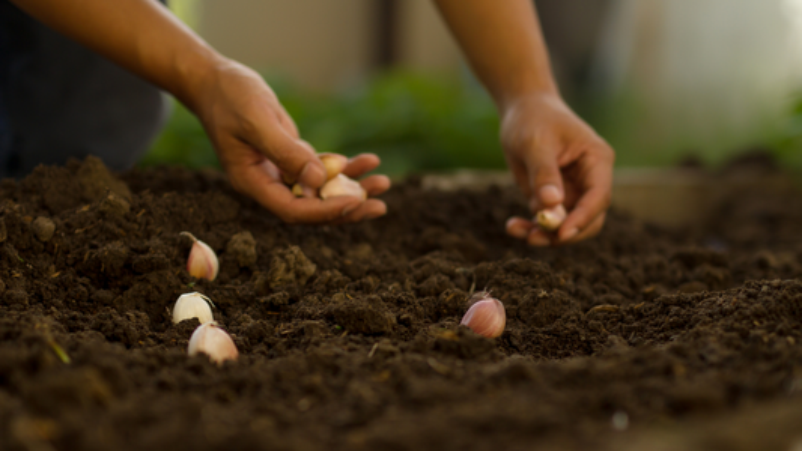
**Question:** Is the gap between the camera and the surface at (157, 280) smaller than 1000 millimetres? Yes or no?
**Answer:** yes

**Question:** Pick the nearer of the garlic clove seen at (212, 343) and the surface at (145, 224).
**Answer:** garlic clove seen at (212, 343)

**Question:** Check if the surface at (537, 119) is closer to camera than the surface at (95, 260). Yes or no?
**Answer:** no

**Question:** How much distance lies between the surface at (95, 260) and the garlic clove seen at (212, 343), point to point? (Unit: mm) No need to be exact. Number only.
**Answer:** 127

